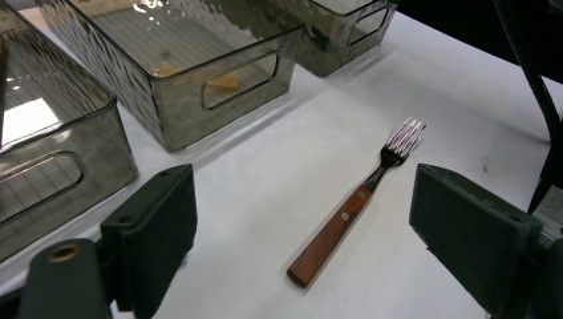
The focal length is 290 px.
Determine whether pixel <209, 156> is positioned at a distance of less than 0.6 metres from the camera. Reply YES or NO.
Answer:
YES.
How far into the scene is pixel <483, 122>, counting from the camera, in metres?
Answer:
From the lens, pixel <483, 122> is about 0.339 metres away.
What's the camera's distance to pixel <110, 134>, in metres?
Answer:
Seen from the camera, pixel <110, 134> lies at a depth of 0.177 metres.
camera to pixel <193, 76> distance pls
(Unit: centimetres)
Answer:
Pixel <193, 76> is at a depth of 20.1 centimetres.
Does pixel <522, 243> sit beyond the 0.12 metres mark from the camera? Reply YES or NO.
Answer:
NO.
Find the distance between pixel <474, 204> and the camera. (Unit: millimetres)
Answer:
The distance between the lens and pixel <474, 204> is 71 millimetres.
